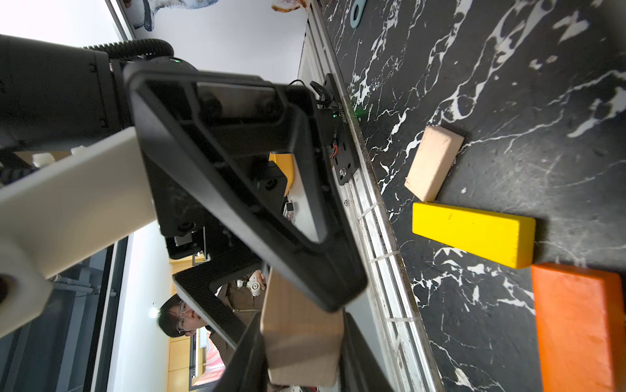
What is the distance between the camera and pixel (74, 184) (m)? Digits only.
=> 0.082
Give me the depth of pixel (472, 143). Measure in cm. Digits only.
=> 17.3
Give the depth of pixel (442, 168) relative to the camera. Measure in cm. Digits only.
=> 19.2
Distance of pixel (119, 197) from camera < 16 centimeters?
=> yes
